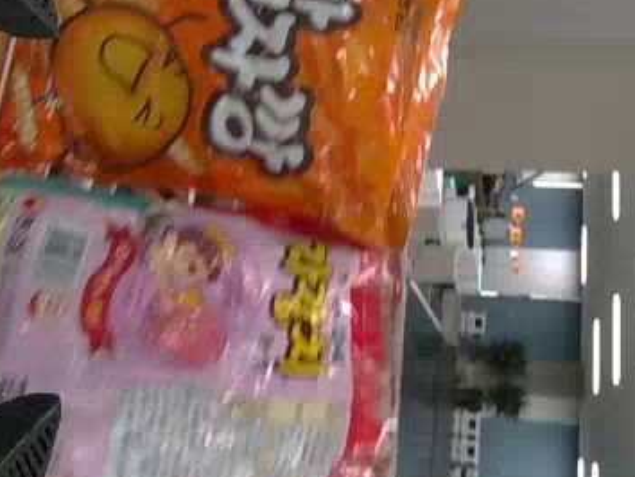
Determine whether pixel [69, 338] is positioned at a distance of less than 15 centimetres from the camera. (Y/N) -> N
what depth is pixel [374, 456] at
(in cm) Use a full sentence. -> From where the picture was taken, pixel [374, 456] is about 33.8 centimetres away.
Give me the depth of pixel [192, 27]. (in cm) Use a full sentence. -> Pixel [192, 27] sits 34.6 centimetres from the camera.
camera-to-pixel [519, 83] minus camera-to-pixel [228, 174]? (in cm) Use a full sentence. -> Measured from the camera, pixel [519, 83] sits behind pixel [228, 174] by 134.4 centimetres.
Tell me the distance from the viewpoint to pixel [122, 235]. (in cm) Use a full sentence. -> The estimated depth of pixel [122, 235] from the camera is 31.9 centimetres.
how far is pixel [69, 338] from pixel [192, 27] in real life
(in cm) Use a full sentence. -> Taking depth into account, pixel [192, 27] and pixel [69, 338] are 15.8 centimetres apart.
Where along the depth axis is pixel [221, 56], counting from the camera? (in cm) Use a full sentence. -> The estimated depth of pixel [221, 56] from the camera is 34.4 centimetres.
